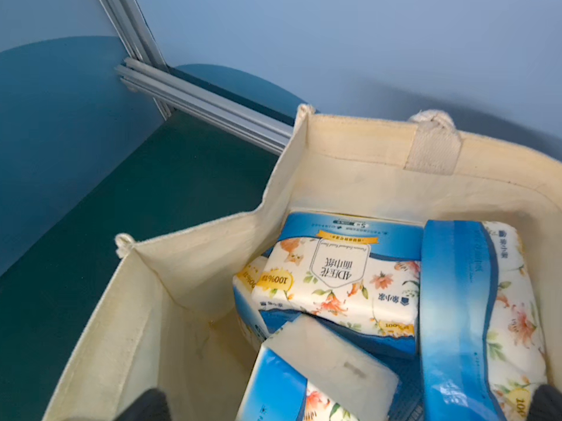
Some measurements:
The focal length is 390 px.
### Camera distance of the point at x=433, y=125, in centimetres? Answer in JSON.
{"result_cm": 24.2}

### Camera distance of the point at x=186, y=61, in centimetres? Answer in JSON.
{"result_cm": 62.1}

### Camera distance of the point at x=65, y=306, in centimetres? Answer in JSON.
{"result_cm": 54.7}

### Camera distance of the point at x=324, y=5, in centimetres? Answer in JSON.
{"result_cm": 39.3}

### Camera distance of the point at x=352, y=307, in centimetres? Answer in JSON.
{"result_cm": 29.0}

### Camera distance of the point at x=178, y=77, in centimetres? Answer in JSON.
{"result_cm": 67.0}

